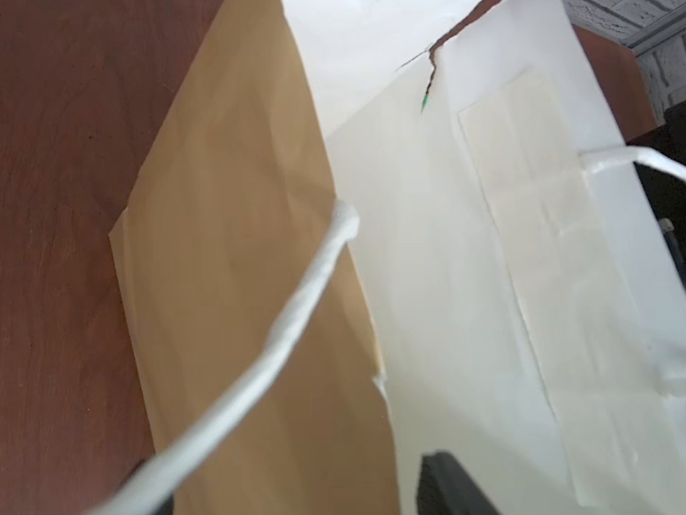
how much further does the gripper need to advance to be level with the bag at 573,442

0.064m

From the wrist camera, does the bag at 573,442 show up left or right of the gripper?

right

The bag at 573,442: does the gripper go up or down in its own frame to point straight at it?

down

